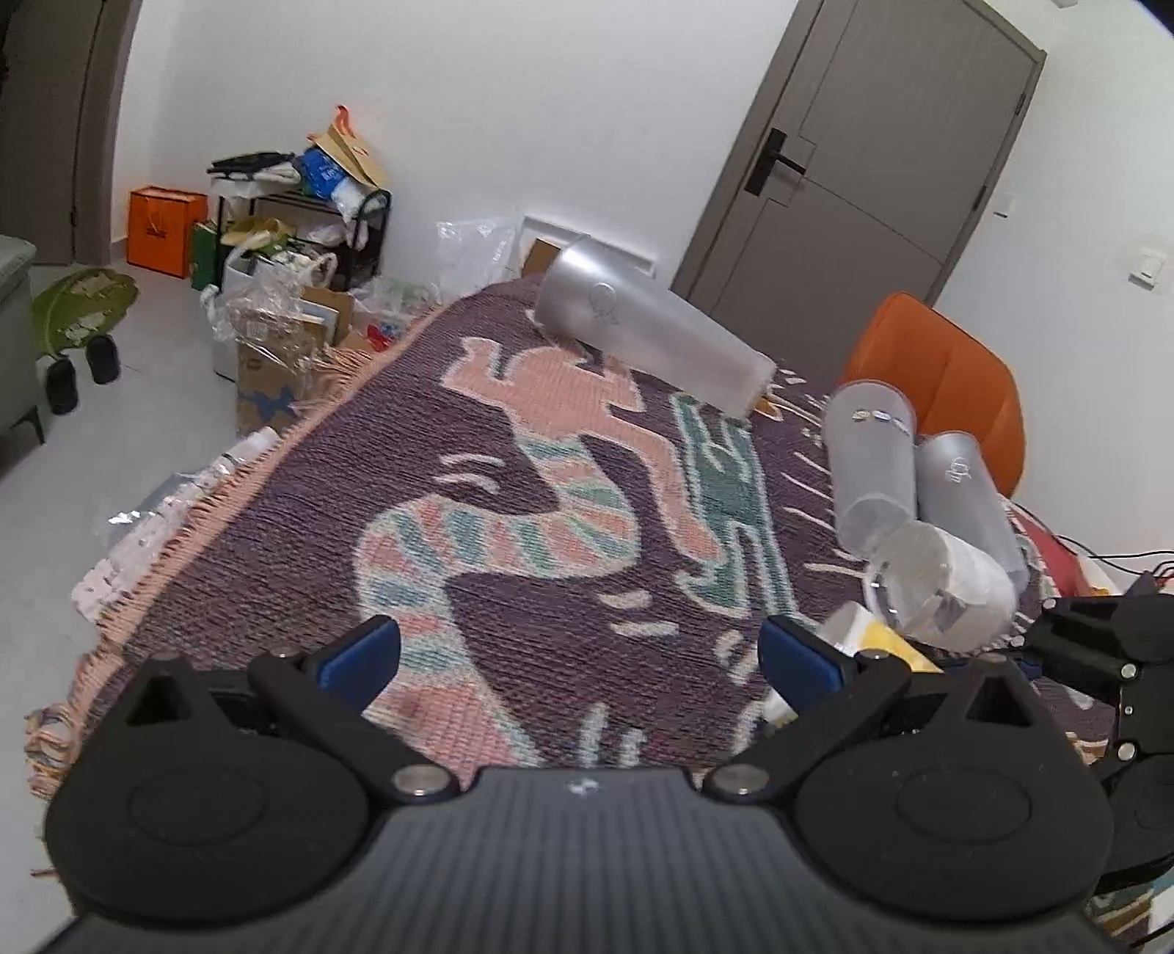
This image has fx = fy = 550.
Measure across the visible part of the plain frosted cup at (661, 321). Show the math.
Real size ~ 6.4 cm
Edges: (639, 369), (674, 295)
Size in pixels = sqrt((674 - 639)**2 + (369 - 295)**2) = 82 px
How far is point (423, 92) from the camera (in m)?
1.36
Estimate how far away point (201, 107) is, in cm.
132.0
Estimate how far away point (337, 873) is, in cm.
4.0
